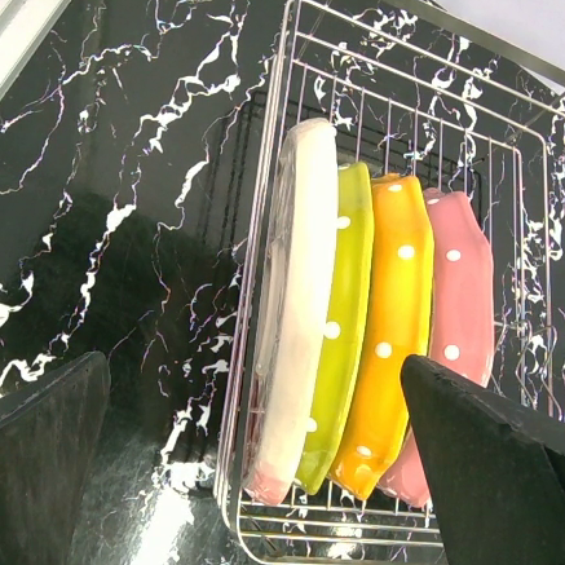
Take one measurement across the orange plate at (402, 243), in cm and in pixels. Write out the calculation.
True size: about 16.9 cm
Edges: (367, 496), (412, 178)
Size in the image = sqrt((412 - 367)^2 + (496 - 178)^2) = 321 px
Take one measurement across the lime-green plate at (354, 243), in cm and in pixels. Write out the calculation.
True size: about 16.0 cm
Edges: (318, 487), (364, 164)
Size in the image = sqrt((364 - 318)^2 + (487 - 164)^2) = 326 px
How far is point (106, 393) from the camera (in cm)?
14.7
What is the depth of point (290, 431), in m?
0.201
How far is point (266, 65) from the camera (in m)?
0.456
